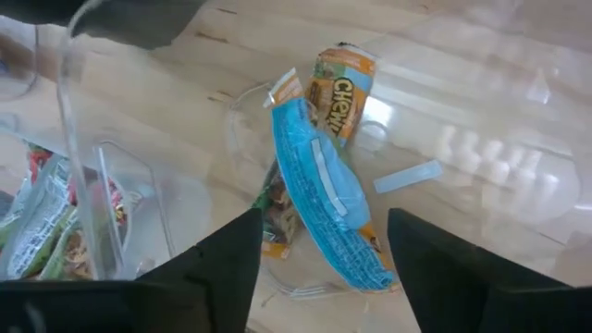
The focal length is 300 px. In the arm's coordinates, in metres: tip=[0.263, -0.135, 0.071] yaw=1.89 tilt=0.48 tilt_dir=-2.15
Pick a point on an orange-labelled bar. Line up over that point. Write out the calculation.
Orange-labelled bar: at (341, 92)
Going straight down, the gripper lands at: (346, 205)
Offset right in the image ≈ -0.005 m
Offset up in the image ≈ 0.062 m
Image right, in the arm's axes = (cos(yaw), sin(yaw)) = (cos(1.89), sin(1.89)) = (-0.314, 0.949)
Image up, in the arm's axes = (-sin(yaw), cos(yaw)) = (-0.949, -0.314)
Move = offset right · image right + offset up · image up = -0.005 · (-0.314, 0.949) + 0.062 · (-0.949, -0.314) = (-0.057, -0.024) m
Goal = tip + move = (0.263, -0.135) + (-0.057, -0.024) = (0.206, -0.159) m
Distance to move = √((-0.057)² + (-0.024)²) = 0.062 m
Lined up to begin with (within 0.02 m)? 0.062 ≥ 0.02, so no
